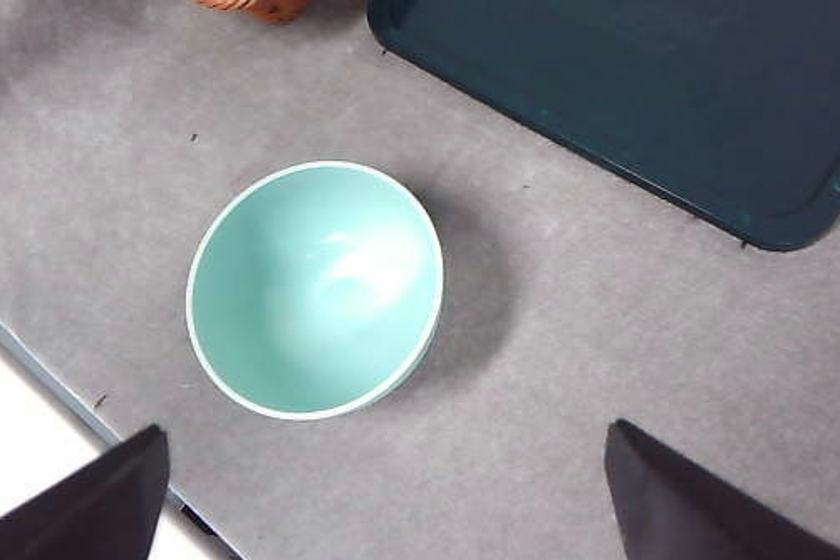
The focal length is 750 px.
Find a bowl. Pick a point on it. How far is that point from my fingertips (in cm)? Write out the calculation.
Where the fingertips would meet: at (393, 447), depth ≈ 12.3 cm
Bowl: at (316, 280), depth ≈ 38.9 cm
Forward = object depth - fingertip depth = 38.9 - 12.3 = 26.6 cm
Right of the fingertips ≈ -3.8 cm
Down from the fingertips ≈ -2.2 cm
Straight-line distance = √(forward² + right² + down²) = √(26.6² + (-3.8)² + (-2.2)²) = 27.0 cm
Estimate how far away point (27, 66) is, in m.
0.498
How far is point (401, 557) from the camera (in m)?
0.340
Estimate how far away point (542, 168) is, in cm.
38.2
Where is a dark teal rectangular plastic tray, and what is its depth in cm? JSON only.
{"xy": [706, 41], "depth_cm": 37.7}
